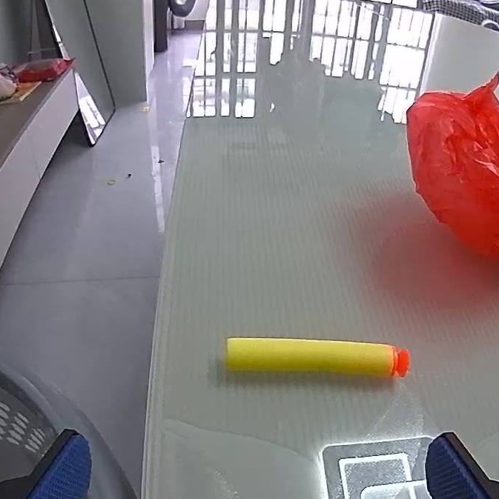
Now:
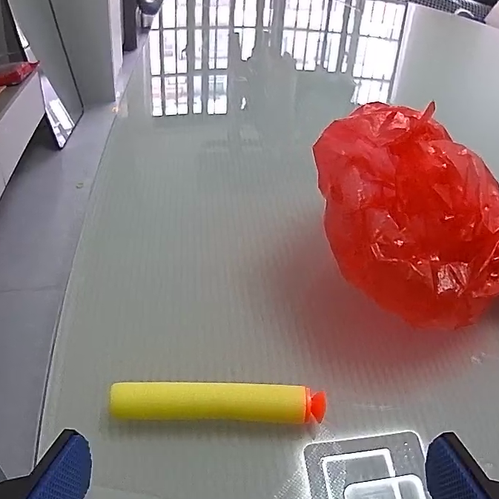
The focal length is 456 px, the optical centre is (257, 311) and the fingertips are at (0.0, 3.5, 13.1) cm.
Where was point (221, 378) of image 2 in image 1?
[315, 340]
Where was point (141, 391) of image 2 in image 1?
[252, 345]
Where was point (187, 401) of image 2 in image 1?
[293, 355]
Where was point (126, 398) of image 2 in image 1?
[240, 351]
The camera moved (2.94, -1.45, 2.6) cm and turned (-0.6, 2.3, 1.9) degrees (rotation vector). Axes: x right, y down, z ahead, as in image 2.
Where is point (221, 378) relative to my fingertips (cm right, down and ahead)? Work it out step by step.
In image 1: (315, 340)
Lens distortion: small
Corrected for the turn = (315, 340) rotated by (0.6, -2.3, -1.9) degrees = (297, 333)
Parallax in x = 297 - 221 = 76 px
Pixels from centre = 297 - 257 = 40 px
Depth = (focal length × move right - pixels from centre × move ahead) / parallax = (456 × 2.94 - 40 × 2.6) / 76 = (1340.64 - 104) / 76 = 1236.64 / 76 = 16.3 cm
Right of the camera = (x - centre x) × depth / focal length = (221 - 257) × 16.3 / 456 = -1.3 cm
Down from the camera = (y - centre y) × depth / focal length = (378 - 311) × 16.3 / 456 = 2.4 cm
From the fingertips = (right, down, depth) - fingertips = (-1.3, 2.4, 16.3) - (0.0, 3.5, 13.1) = (-1.3, -1.1, 3.2) cm
If I closed now, would that point be between the fingertips? no
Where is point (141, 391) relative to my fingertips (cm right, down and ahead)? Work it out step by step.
In image 1: (252, 345)
Lens distortion: small
Corrected for the turn = (252, 345) rotated by (0.6, -2.3, -1.9) degrees = (235, 341)
Parallax in x = 235 - 141 = 94 px
Pixels from centre = 235 - 257 = -22 px
Depth = (focal length × move right - pixels from centre × move ahead) / parallax = (456 × 2.94 - (-22) × 2.6) / 94 = (1340.64 - (-57.2)) / 94 = 1397.84 / 94 = 14.9 cm
Right of the camera = (x - centre x) × depth / focal length = (141 - 257) × 14.9 / 456 = -3.8 cm
Down from the camera = (y - centre y) × depth / focal length = (391 - 311) × 14.9 / 456 = 2.6 cm
From the fingertips = (right, down, depth) - fingertips = (-3.8, 2.6, 14.9) - (0.0, 3.5, 13.1) = (-3.8, -0.9, 1.8) cm
If I closed now, would that point be between the fingertips? no
